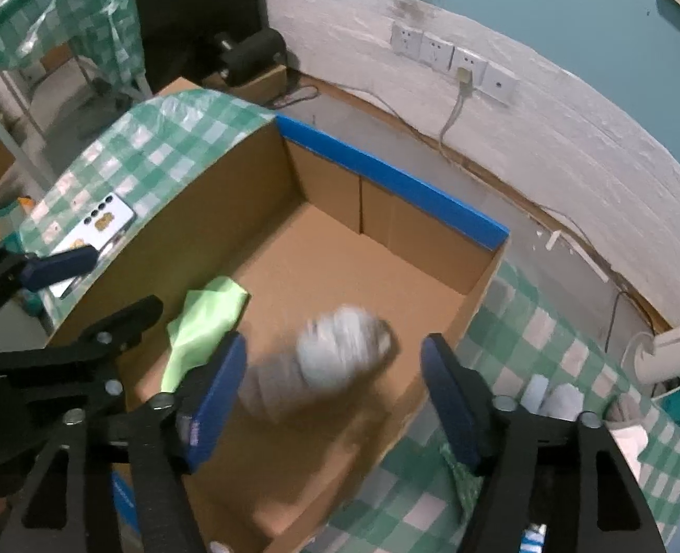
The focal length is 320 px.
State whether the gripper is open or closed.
It is open.

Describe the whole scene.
An open cardboard box with blue tape along its rim sits on a green-and-white checked tablecloth, with a bright green cloth and a blurry grey and white soft-looking item inside. Dark gripper parts with blue pads reach in from the bottom and left, and a white phone lies on the cloth to the left. Behind the table are a white and blue wall with power sockets and cables, and another checked cloth at the top left.

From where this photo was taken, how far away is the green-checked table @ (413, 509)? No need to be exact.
I'd say 226mm.

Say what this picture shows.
A black and blue gripper is held over an open cardboard box containing a bright green cloth and a blurry grey and white bundle.

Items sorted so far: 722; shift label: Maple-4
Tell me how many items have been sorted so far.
722 items have been sorted so far.

